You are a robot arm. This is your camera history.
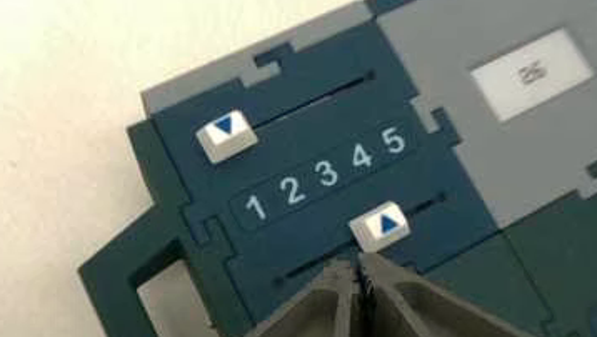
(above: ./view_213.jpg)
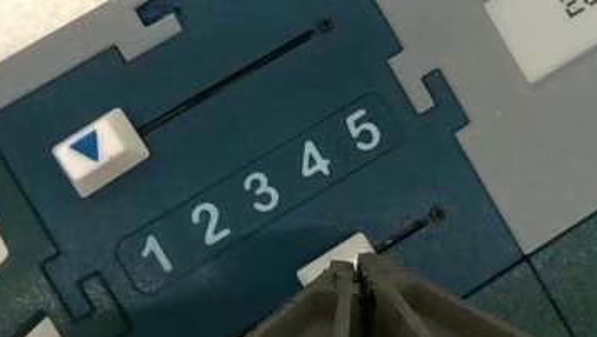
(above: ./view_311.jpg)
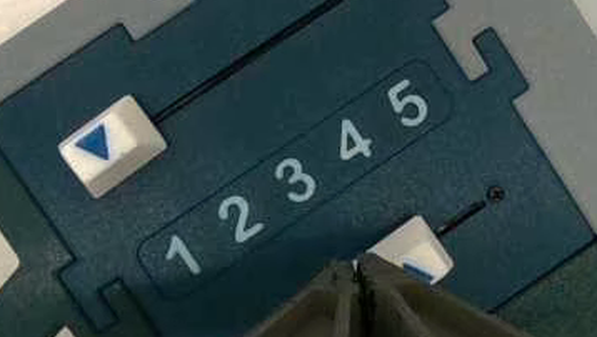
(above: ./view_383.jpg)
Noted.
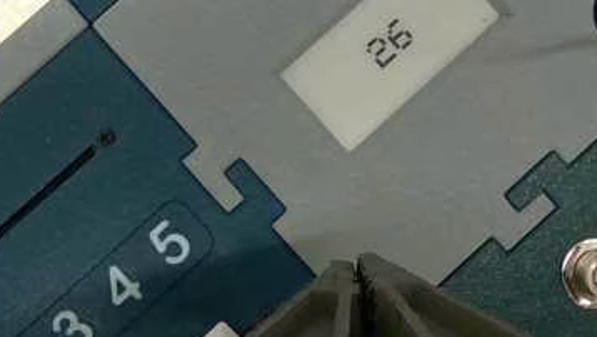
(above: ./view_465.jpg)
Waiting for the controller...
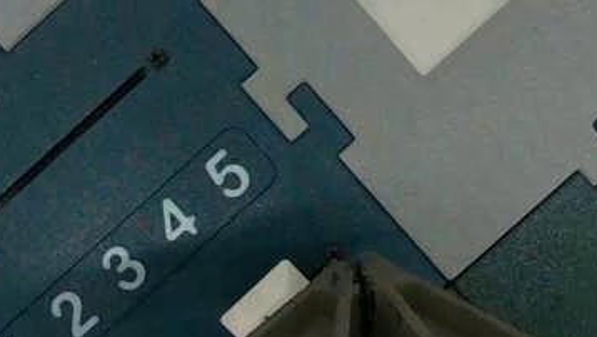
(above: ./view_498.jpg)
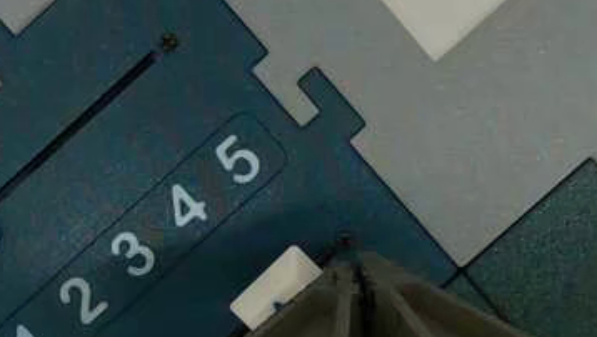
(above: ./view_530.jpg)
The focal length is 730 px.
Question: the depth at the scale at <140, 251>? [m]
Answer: about 0.154 m

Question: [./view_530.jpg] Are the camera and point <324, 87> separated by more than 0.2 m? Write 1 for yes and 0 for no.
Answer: 0

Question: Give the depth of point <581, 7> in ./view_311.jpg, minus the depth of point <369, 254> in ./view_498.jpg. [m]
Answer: 0.047 m

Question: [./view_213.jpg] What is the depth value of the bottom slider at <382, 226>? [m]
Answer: about 0.265 m

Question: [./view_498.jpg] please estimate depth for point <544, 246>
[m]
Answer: about 0.156 m

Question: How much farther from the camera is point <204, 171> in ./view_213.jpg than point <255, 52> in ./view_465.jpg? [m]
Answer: 0.103 m

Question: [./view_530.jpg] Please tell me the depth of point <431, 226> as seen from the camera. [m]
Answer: about 0.155 m

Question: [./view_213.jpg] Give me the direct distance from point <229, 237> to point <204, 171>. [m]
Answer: about 0.027 m

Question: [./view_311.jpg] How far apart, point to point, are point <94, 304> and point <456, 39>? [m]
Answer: about 0.113 m

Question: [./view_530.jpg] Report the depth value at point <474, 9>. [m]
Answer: about 0.152 m

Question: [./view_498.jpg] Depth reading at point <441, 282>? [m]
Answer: about 0.157 m

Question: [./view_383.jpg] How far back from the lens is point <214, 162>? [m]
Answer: about 0.159 m

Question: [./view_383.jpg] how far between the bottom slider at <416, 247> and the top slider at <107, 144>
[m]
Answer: about 0.069 m

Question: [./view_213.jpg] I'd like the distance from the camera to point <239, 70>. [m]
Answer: about 0.285 m

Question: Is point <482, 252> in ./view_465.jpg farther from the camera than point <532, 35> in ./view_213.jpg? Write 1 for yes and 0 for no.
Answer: 0

